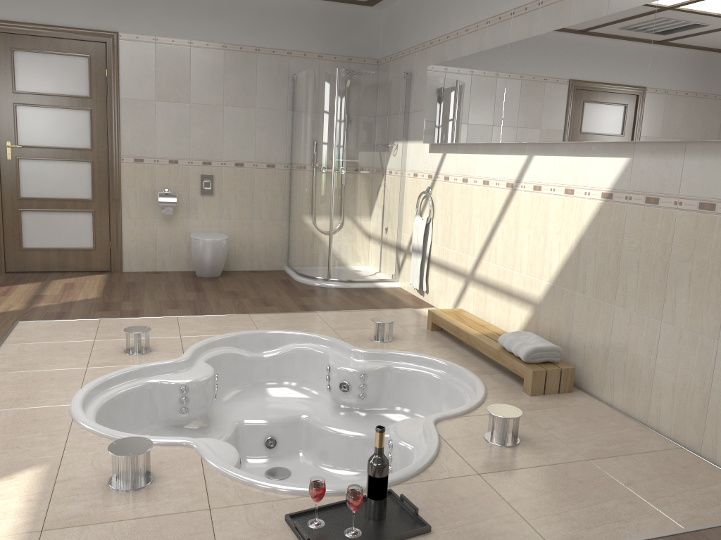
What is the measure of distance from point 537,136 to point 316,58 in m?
3.13

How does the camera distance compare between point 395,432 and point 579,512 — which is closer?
point 579,512

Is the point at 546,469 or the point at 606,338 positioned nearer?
the point at 546,469

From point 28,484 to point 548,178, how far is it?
9.68 feet

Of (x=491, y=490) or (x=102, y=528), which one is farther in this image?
(x=491, y=490)

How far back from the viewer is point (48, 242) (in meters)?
5.62

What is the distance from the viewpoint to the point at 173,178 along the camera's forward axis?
19.1ft

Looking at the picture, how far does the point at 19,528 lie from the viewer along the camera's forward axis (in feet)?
6.25

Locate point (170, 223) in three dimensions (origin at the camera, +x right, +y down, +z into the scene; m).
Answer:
(-1.79, -0.43, 5.89)

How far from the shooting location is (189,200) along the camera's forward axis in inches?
232

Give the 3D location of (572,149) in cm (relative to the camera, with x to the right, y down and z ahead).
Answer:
(115, -66, 340)

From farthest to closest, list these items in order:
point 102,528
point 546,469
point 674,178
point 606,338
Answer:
1. point 606,338
2. point 674,178
3. point 546,469
4. point 102,528

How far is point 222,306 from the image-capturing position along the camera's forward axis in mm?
4740

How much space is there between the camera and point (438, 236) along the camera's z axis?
16.4 ft

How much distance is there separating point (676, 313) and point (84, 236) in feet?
16.2

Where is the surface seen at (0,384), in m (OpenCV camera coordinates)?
(-1.74, 0.55, 3.02)

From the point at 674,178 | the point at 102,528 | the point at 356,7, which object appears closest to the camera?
the point at 102,528

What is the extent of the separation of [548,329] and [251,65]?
12.5 ft

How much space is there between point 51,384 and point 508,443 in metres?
2.18

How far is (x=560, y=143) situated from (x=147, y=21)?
390cm

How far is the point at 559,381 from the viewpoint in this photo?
3.25 m

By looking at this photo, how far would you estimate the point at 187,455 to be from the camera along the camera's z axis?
241cm

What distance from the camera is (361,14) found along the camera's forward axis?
6090 millimetres
